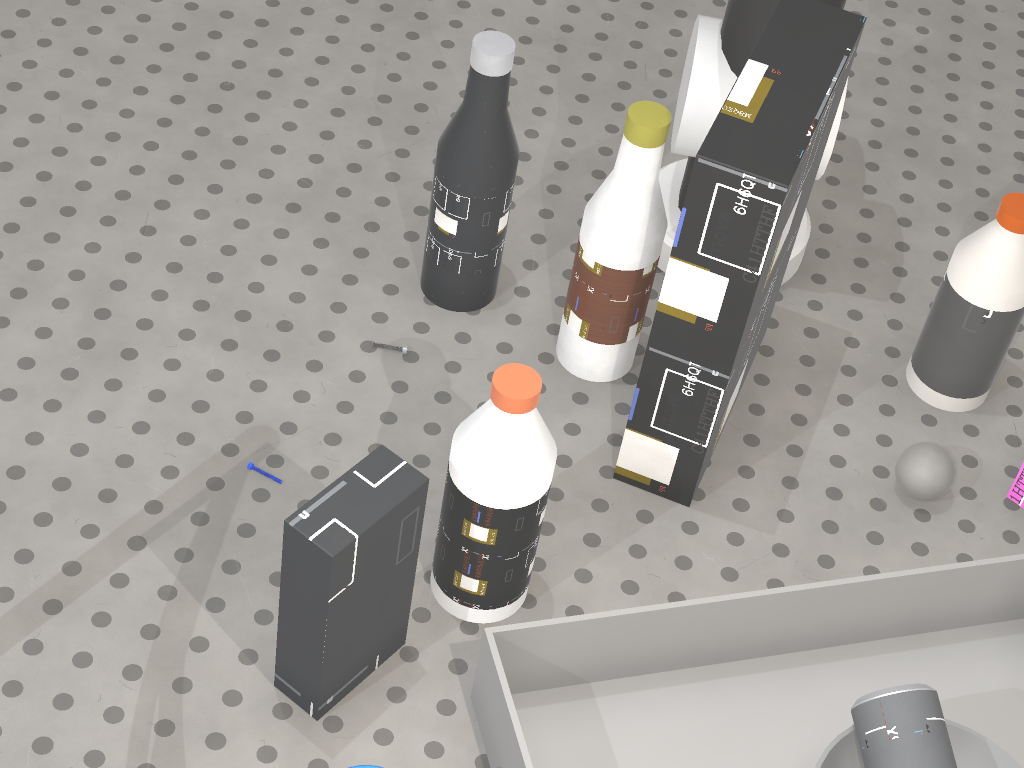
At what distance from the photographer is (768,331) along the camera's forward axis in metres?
1.445

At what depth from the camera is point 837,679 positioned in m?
1.217

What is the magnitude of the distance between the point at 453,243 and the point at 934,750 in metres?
0.519

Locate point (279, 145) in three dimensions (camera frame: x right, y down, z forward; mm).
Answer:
(-193, -198, 1524)

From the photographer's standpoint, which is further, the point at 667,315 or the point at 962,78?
the point at 962,78

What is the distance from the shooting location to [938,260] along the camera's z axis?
60.29 inches

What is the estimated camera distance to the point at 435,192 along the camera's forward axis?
4.437 feet

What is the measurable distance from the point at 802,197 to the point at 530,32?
493 millimetres

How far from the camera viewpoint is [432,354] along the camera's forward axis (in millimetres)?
1380

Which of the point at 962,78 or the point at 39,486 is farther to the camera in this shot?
the point at 962,78

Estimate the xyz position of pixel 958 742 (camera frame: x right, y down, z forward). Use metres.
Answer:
(0.279, 0.224, 1.150)

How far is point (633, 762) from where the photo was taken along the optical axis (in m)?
1.152

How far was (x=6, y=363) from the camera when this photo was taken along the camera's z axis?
1.319 metres

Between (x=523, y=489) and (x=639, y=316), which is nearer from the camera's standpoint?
(x=523, y=489)

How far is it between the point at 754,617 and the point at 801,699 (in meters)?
0.068

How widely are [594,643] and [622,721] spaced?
5.7 centimetres

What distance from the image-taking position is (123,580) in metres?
1.202
